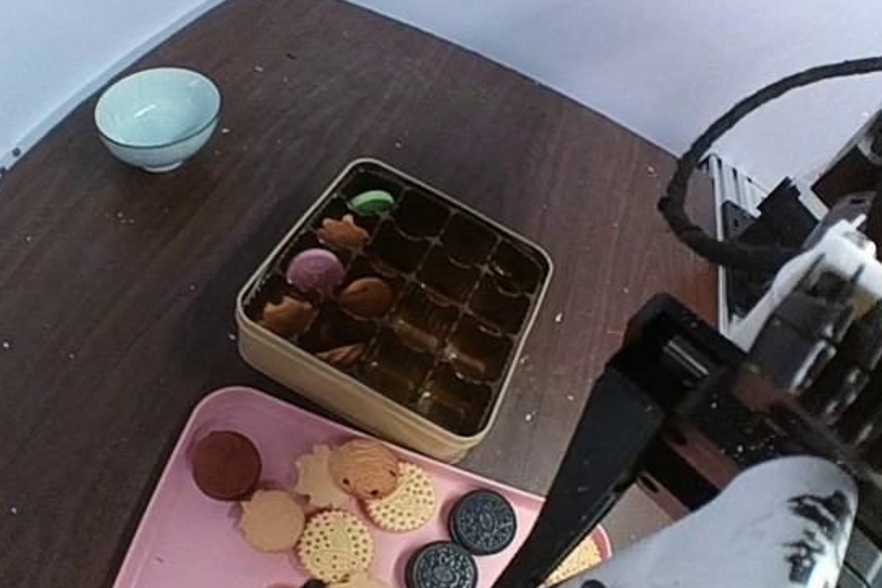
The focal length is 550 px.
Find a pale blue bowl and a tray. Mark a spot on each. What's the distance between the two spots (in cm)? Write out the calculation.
Pale blue bowl: at (157, 115), depth ~ 42.7 cm
Tray: at (425, 376), depth ~ 36.1 cm
Difference across the image ~ 33.4 cm
Depth difference = 42.7 - 36.1 = 6.6 cm
Total distance = sqrt(difference across the image**2 + depth difference**2) = sqrt(33.4**2 + 6.6**2) = 34.0 cm
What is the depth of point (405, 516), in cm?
33.9
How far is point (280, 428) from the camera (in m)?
0.350
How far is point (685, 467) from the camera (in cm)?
15.1
